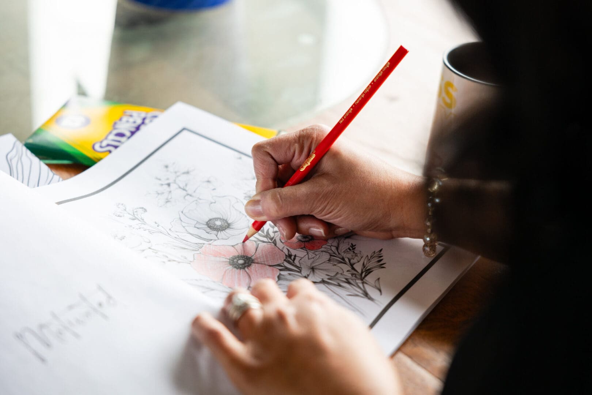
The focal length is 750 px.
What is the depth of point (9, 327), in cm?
38.9
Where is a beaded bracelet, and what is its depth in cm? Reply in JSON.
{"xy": [431, 212], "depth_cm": 47.4}
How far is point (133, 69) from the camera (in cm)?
71.6
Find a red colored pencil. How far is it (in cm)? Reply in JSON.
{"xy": [338, 129], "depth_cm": 48.5}
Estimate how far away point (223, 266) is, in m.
0.47
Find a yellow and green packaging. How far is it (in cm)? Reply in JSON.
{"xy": [94, 130], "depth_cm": 57.5}
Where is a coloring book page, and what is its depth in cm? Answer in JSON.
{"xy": [211, 224], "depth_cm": 49.9}
